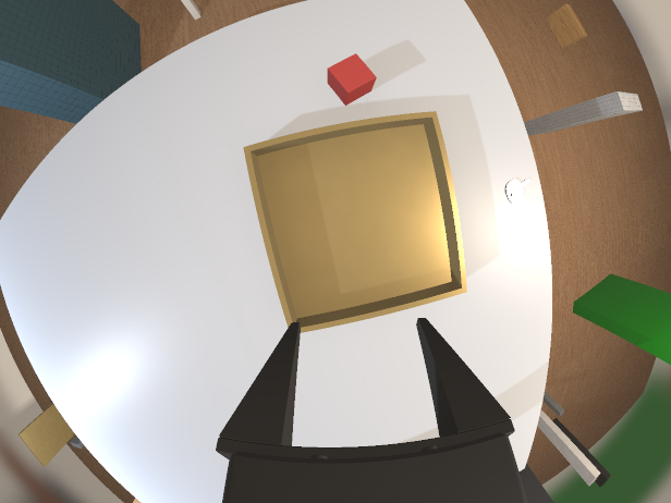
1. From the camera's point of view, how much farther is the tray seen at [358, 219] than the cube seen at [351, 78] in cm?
5.3 cm
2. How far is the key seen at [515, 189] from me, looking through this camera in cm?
26.0 cm
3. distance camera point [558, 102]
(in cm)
109.1 cm
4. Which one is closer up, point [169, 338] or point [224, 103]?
Point [224, 103]
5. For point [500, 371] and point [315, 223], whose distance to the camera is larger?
Point [500, 371]
